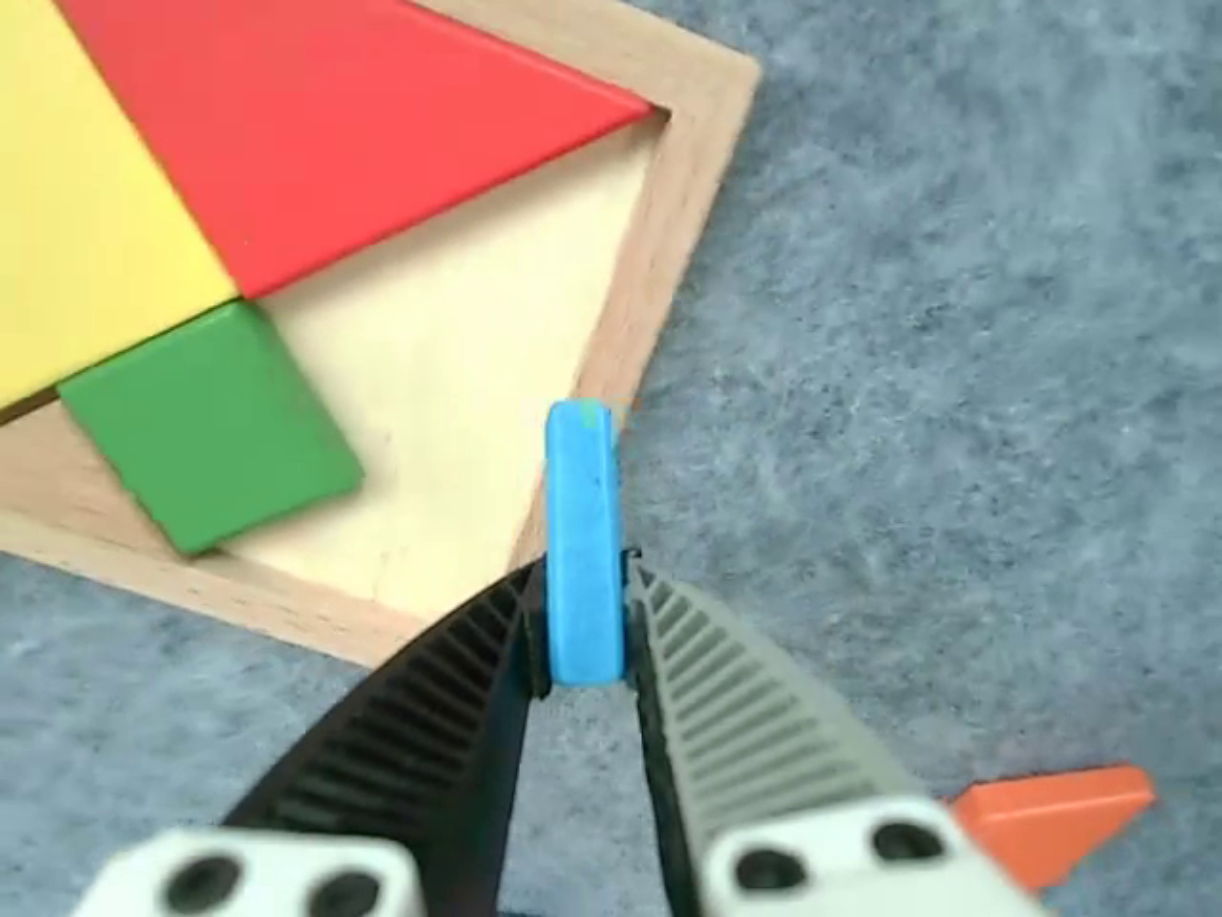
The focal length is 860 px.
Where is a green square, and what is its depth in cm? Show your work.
Position in the image: (210, 425)
Edge pixels: (163, 335), (258, 525)
Span in the image = sqrt((258 - 163)^2 + (525 - 335)^2) = 212 px
Physical span: about 3.5 cm
Distance = focal length * physical span / span in the image = 860 * 3.5 / 212 = 14.2 cm
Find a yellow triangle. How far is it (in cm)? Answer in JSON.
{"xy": [86, 230], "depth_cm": 13.2}
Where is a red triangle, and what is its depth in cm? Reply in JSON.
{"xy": [344, 125], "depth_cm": 12.4}
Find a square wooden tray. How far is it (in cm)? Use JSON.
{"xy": [663, 239], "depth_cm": 13.0}
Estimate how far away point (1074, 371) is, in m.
0.143
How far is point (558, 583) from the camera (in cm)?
11.9
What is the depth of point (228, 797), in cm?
18.9
